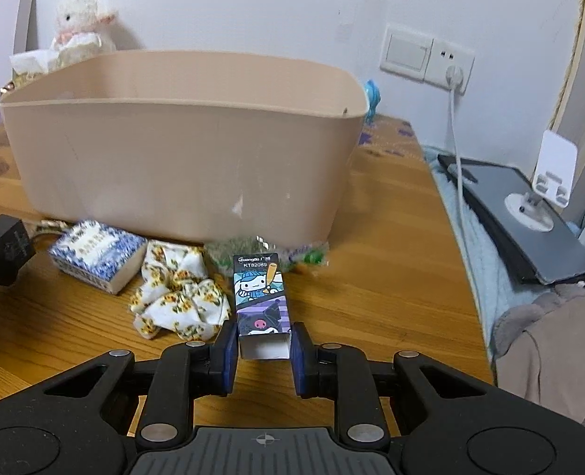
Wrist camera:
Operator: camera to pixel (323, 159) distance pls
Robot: 8.3 inches
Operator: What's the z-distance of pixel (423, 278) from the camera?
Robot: 11.0 inches
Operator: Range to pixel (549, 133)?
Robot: 16.7 inches
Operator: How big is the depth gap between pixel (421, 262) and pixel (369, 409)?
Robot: 9.0 inches
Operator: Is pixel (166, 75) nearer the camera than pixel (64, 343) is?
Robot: no
